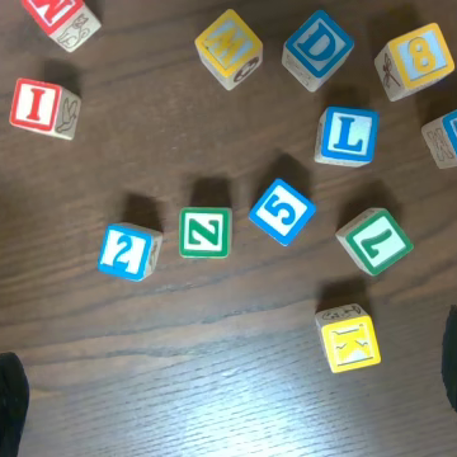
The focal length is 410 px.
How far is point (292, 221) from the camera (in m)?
0.25
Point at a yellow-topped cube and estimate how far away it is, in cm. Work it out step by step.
Location: (229, 43)
Edges: (210, 27), (250, 72)
Span in the image = sqrt((250 - 210)^2 + (72 - 27)^2) = 60 px
Real span ≈ 3.6 cm
Distance from the camera = focal length * real span / span in the image = 410 * 3.6 / 60 = 24.6 cm
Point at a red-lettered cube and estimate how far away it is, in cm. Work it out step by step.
Location: (45, 112)
Edges: (40, 132), (51, 84)
Span in the image = sqrt((51 - 40)^2 + (132 - 84)^2) = 49 px
Real span ≈ 3.1 cm
Distance from the camera = focal length * real span / span in the image = 410 * 3.1 / 49 = 25.9 cm
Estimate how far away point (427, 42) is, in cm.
23.8
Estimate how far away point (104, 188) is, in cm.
28.6
